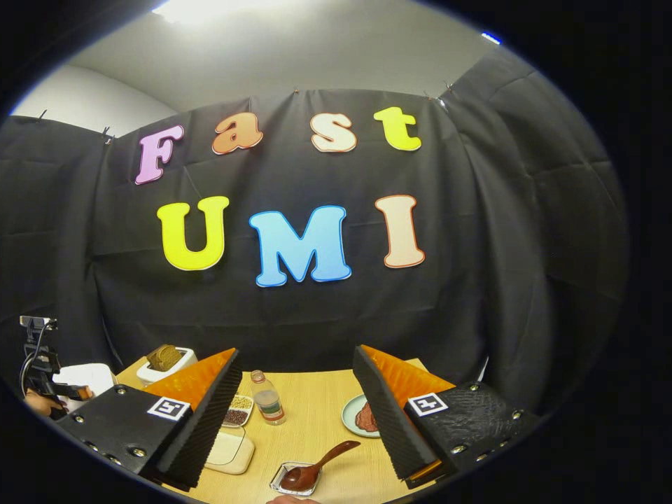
The spot at pixel <339, 117> vs the spot at pixel <152, 336>, which is nearer the lens?
spot at pixel <152, 336>

What's the camera's distance to the spot at pixel <223, 349> in metres? Just the number.
0.695

Report the depth value at the spot at pixel <353, 284>. Answer in metres. Just the number.
0.768

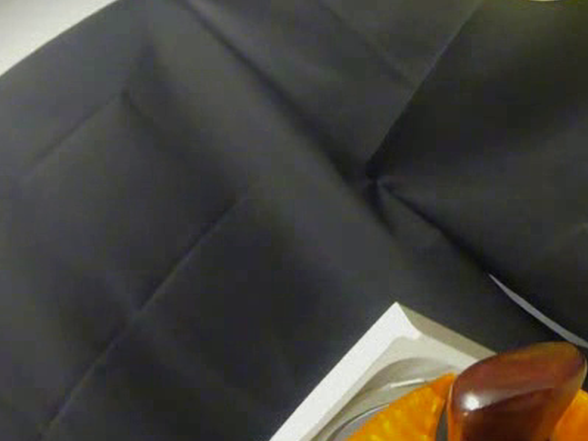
The spot at pixel <407, 276> vs the spot at pixel <221, 207>, which is nearer the lens?
spot at pixel <407, 276>

What's the camera's distance to the spot at pixel <432, 37> in metres? Just the number.
0.605

Report the depth value at the spot at pixel <370, 205>. Answer in metres. Just the number.
0.821

